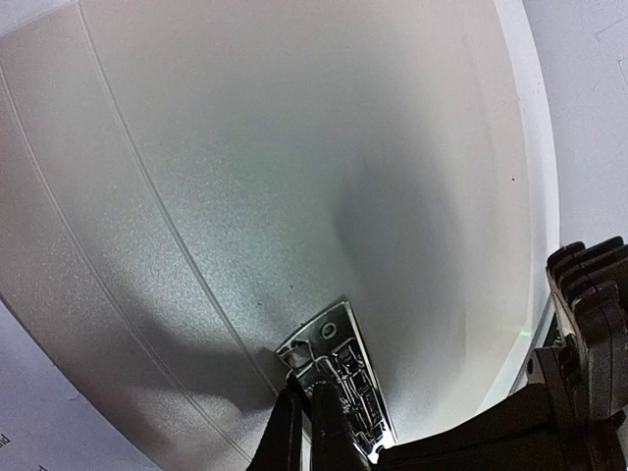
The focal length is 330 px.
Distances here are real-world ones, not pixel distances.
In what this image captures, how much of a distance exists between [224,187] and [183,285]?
25 millimetres

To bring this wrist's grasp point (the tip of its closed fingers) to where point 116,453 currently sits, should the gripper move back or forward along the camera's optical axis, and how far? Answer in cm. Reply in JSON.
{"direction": "back", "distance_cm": 3.1}

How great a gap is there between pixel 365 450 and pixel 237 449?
6.8 cm

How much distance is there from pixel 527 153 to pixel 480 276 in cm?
14.0

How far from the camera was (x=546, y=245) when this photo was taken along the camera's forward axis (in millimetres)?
326

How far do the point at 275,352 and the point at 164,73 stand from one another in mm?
80

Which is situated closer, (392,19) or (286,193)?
(286,193)

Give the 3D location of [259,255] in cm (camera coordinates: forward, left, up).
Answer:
(8.6, 1.2, -0.7)

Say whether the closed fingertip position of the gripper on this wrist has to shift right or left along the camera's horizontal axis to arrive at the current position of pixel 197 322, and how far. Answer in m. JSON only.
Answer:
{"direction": "left", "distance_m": 0.026}

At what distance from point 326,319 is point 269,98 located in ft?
0.226

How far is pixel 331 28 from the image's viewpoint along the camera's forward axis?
3.71 inches

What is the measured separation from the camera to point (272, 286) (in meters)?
0.090

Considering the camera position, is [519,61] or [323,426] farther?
[519,61]

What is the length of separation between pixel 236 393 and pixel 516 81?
293 mm

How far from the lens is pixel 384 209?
4.57 inches

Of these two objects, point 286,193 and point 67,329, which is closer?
point 67,329

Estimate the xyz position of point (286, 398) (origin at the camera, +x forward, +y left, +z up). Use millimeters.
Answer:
(83, 5, -46)

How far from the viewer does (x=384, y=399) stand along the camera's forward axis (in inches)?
5.19

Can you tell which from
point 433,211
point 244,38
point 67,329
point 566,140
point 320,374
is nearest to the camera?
point 67,329

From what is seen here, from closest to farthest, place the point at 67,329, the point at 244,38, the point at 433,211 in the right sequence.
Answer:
the point at 67,329
the point at 244,38
the point at 433,211

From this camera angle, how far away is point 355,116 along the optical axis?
0.339 ft

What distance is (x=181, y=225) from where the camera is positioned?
7.2 centimetres

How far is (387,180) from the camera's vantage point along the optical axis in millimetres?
116

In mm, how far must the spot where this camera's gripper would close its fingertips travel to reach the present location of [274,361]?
17

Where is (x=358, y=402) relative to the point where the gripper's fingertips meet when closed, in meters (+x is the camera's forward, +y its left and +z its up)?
(0.025, -0.021, -0.015)

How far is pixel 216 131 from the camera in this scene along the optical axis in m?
0.075

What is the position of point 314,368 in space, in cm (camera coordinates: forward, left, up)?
(10.3, -0.3, -4.5)
